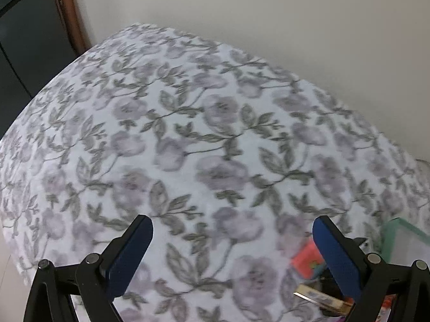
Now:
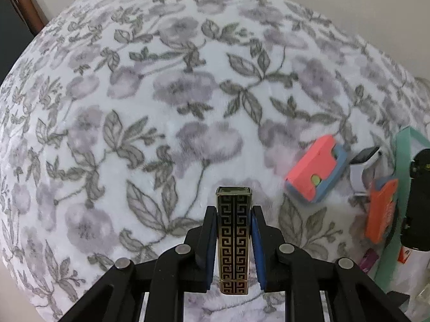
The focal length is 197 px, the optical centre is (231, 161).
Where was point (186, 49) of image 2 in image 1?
[226, 135]
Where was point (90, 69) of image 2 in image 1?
[136, 128]
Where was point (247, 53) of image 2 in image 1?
[277, 148]
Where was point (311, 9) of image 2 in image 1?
[336, 98]
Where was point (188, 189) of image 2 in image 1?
[218, 258]
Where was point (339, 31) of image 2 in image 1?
[357, 122]
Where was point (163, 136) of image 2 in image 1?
[202, 215]
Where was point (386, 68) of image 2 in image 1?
[391, 157]
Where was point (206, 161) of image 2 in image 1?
[234, 240]
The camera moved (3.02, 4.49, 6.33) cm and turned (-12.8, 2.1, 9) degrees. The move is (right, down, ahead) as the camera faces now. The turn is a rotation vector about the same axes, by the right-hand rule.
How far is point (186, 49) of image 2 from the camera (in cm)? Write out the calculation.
Match in image 1: (226, 135)
Lens distortion: too large to triangulate
Estimated depth ≈ 22.8 cm
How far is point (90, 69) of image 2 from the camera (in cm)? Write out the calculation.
Match in image 1: (136, 128)
Lens distortion: too large to triangulate
Estimated depth ≈ 21.7 cm
